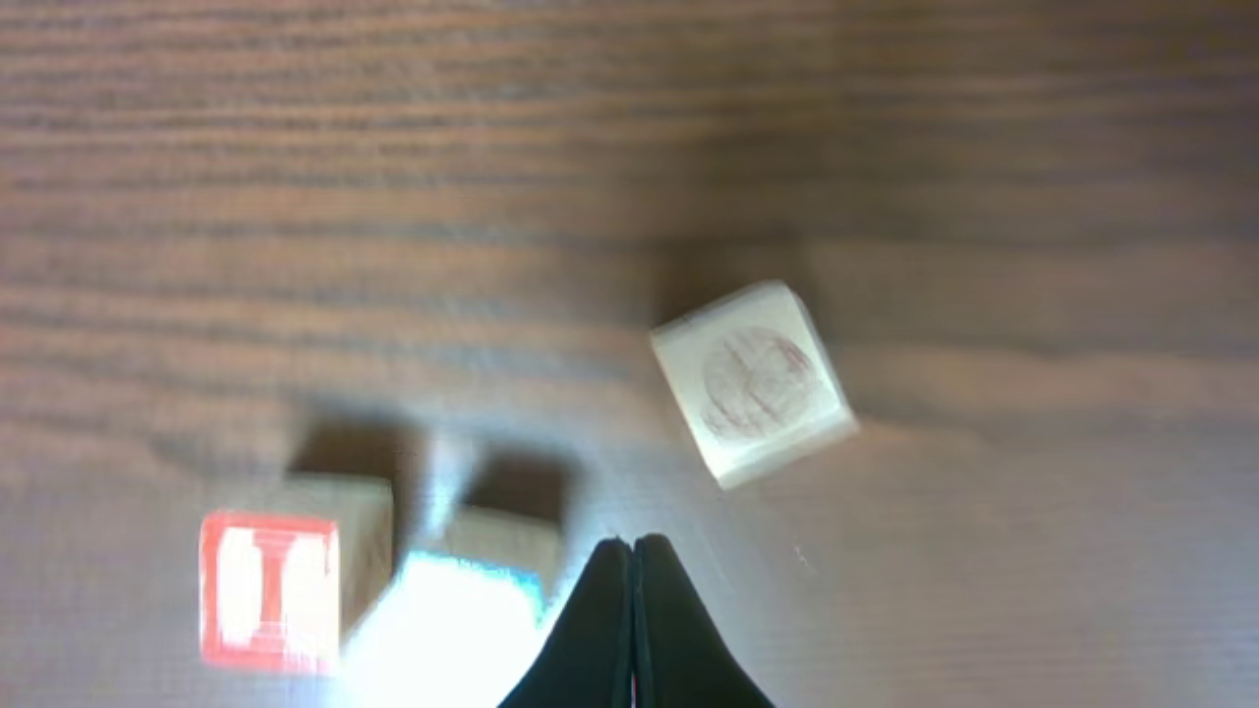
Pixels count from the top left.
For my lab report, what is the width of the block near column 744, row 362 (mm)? 31 mm
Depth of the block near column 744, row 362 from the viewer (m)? 0.127 m
